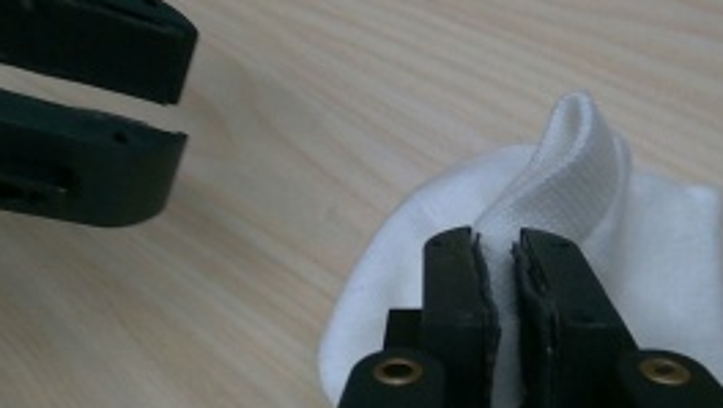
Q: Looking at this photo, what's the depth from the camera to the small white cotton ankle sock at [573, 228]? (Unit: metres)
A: The small white cotton ankle sock at [573, 228] sits about 0.089 m away.
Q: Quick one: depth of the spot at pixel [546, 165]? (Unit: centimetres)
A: The camera is 8.7 cm from the spot at pixel [546, 165].
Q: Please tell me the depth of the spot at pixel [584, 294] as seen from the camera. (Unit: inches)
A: 2.8 in from the camera.
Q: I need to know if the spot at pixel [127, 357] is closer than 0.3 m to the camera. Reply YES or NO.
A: YES
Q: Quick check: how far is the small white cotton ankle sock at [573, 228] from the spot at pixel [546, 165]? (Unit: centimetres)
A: It comes to 1.1 cm.
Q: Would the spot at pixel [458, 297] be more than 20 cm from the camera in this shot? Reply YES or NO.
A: NO
